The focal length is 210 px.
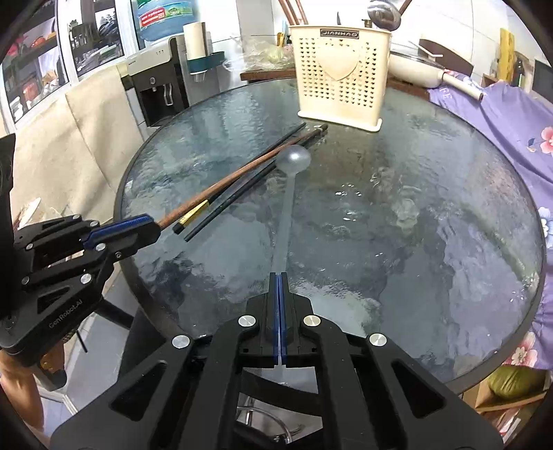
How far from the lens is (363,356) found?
0.062 m

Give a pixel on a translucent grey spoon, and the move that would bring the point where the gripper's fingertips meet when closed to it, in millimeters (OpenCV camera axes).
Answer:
[294, 159], offset (18, -102, 82)

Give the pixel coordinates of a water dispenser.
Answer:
[156, 80]

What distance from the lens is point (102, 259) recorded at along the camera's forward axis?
9.3 cm

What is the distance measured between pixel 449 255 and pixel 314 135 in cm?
21.8

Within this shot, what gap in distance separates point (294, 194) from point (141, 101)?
104.4 centimetres

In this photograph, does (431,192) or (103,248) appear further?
(431,192)

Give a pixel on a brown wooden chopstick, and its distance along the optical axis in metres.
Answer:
[235,177], 0.201 metres

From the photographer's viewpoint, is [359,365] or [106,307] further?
[106,307]

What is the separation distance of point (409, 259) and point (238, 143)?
24.6 centimetres

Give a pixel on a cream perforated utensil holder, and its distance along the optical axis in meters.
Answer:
[340, 80], 0.238 meters

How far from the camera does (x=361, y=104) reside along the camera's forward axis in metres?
0.252

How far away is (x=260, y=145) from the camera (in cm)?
26.3

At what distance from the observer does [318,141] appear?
260mm

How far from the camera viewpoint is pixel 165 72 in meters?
0.621

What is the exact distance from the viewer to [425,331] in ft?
0.328

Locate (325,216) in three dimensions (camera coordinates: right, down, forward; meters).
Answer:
(0.041, -0.005, 0.172)

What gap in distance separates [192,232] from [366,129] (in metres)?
0.272

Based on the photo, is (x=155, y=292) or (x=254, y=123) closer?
(x=155, y=292)

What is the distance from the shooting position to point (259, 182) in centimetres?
20.7

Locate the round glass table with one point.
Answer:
[415,225]

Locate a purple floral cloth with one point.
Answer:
[512,114]

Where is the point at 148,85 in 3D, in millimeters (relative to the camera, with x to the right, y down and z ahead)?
(-576, -623, 685)
